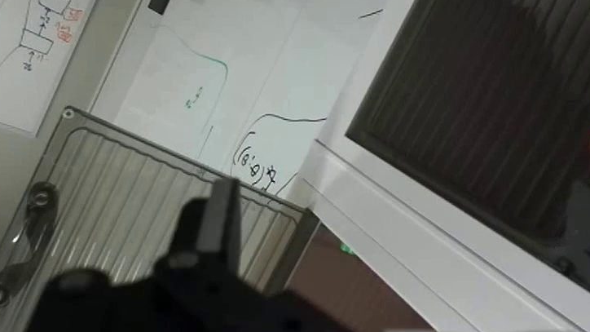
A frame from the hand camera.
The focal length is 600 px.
Quick one: depth of the dark tinted panel seen at (582, 2)? around 12.3 inches
Quick one: depth of the spot at (46, 272)? around 16.4 inches
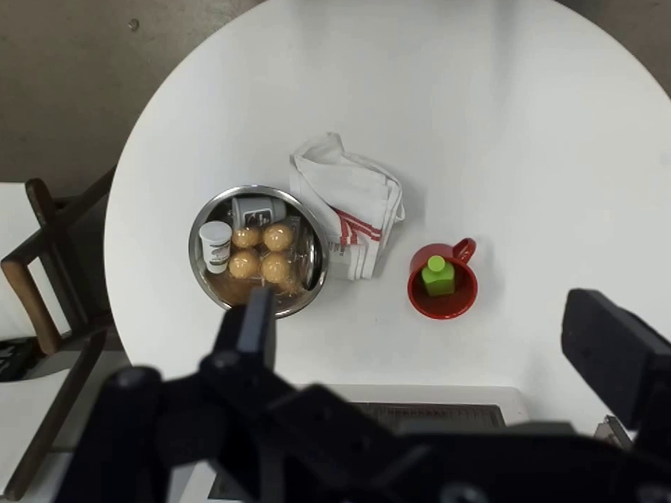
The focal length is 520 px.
Quick one: depth of the spot at (545, 337)? around 32.5 inches
Quick one: depth of the packet seen at (303, 250)? around 29.2 inches
